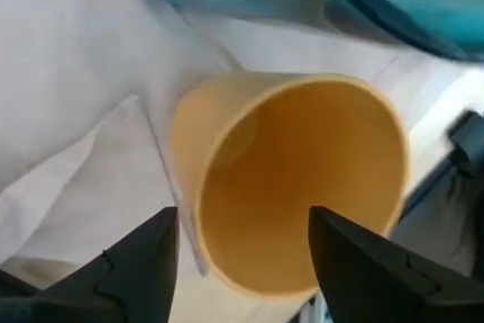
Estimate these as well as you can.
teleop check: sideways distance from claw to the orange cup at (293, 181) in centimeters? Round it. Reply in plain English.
Something like 3 centimeters to the right.
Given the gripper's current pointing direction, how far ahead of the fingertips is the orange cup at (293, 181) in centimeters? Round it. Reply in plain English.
Around 6 centimeters to go.
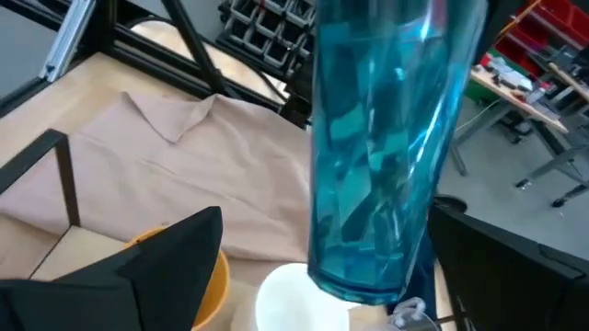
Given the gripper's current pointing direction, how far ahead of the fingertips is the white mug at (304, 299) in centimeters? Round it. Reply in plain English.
Around 10 centimeters to go.
